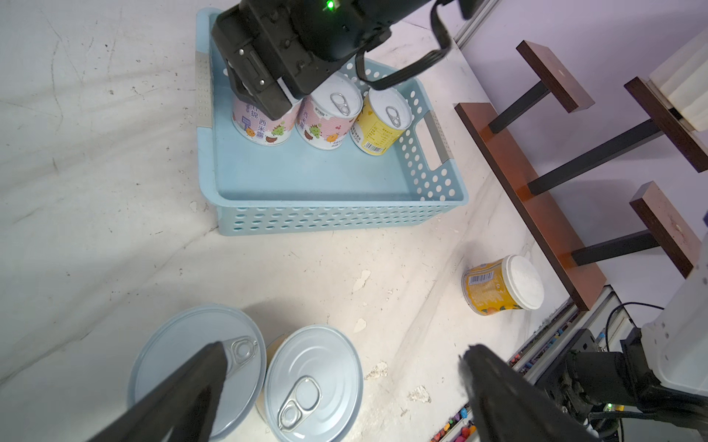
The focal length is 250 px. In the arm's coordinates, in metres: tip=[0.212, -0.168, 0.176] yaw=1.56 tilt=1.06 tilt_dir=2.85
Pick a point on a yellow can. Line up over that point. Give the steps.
Yellow can: at (384, 118)
Going straight down, the gripper lands at: (284, 365)
Offset right in the image ≈ 0.099 m
Offset up in the image ≈ 0.275 m
Image right, in the arm's axes = (cos(yaw), sin(yaw)) = (cos(1.56), sin(1.56)) = (0.011, 1.000)
Image up, in the arm's axes = (-sin(yaw), cos(yaw)) = (-1.000, 0.011)
Move = offset right · image right + offset up · image up = 0.099 · (0.011, 1.000) + 0.275 · (-1.000, 0.011) = (-0.274, 0.102) m
Goal = tip + move = (0.212, -0.168) + (-0.274, 0.102) = (-0.062, -0.066) m
Length of the move = √((-0.274)² + 0.102²) = 0.292 m
Lined up before the move (within 0.02 m)? 0.292 ≥ 0.02, so no
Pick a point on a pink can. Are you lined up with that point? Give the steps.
Pink can: at (330, 109)
Going straight down, the gripper lands at: (284, 365)
Offset right in the image ≈ 0.020 m
Offset up in the image ≈ 0.251 m
Image right, in the arm's axes = (cos(yaw), sin(yaw)) = (cos(1.56), sin(1.56)) = (0.011, 1.000)
Image up, in the arm's axes = (-sin(yaw), cos(yaw)) = (-1.000, 0.011)
Move = offset right · image right + offset up · image up = 0.020 · (0.011, 1.000) + 0.251 · (-1.000, 0.011) = (-0.251, 0.023) m
Goal = tip + move = (0.212, -0.168) + (-0.251, 0.023) = (-0.039, -0.145) m
Length of the move = √((-0.251)² + 0.023²) = 0.252 m
Lined up (within 0.02 m)? 0.252 ≥ 0.02, so no
